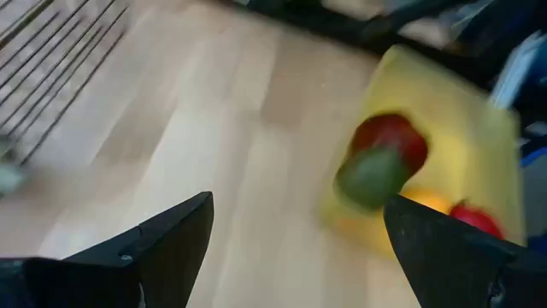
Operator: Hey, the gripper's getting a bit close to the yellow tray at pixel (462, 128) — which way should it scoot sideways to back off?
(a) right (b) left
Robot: b
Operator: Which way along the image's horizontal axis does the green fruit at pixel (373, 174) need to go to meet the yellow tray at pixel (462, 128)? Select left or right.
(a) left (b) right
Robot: b
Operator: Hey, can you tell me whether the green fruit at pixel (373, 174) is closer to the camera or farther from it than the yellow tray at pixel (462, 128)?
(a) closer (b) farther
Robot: a
